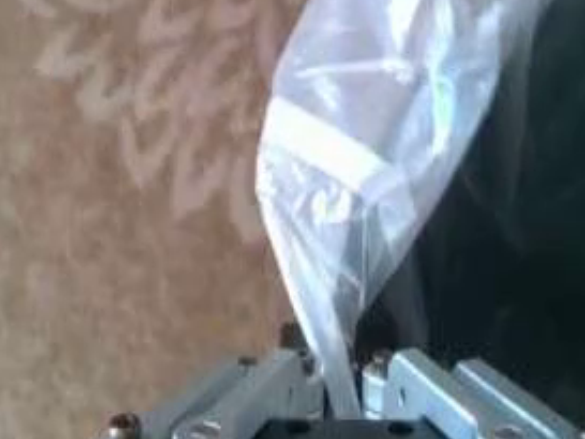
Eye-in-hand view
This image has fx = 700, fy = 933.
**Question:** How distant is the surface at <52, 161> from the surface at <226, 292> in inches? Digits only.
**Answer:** 5.9

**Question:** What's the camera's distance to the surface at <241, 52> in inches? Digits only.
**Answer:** 21.2

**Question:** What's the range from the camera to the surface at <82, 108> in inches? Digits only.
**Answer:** 20.5

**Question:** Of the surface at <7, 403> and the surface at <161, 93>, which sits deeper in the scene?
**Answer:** surface at <161, 93>

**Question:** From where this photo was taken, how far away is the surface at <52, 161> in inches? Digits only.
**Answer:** 20.0

